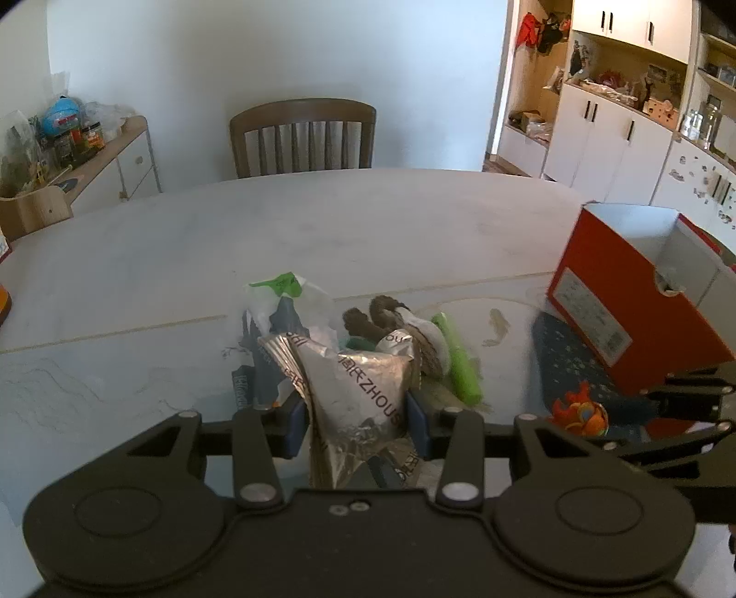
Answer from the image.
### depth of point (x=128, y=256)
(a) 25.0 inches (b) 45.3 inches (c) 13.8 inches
(c) 13.8 inches

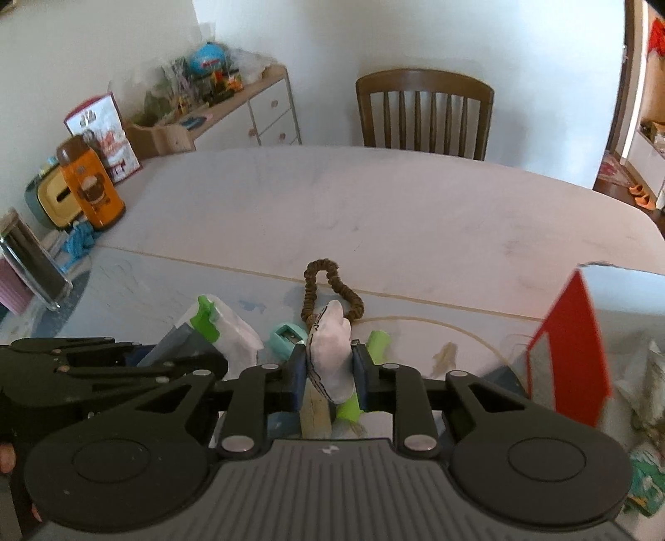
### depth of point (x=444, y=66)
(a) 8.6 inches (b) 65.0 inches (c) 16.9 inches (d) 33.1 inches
(d) 33.1 inches

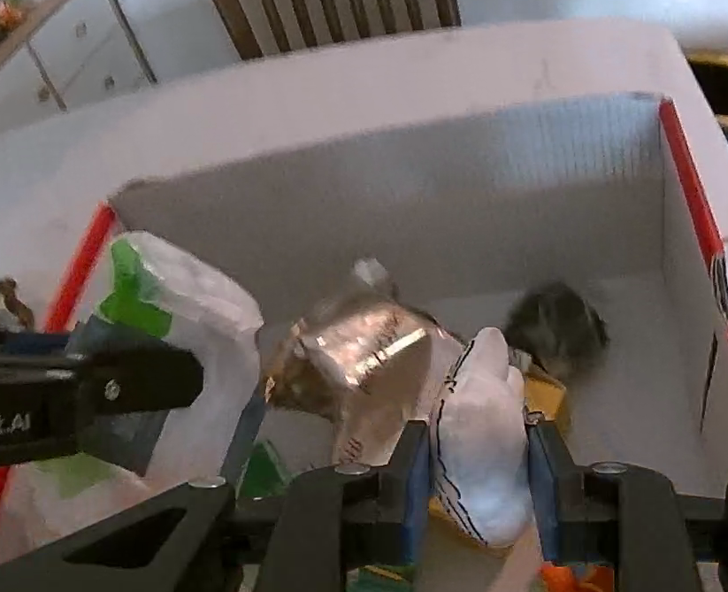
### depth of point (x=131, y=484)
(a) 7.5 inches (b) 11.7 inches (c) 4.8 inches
(a) 7.5 inches

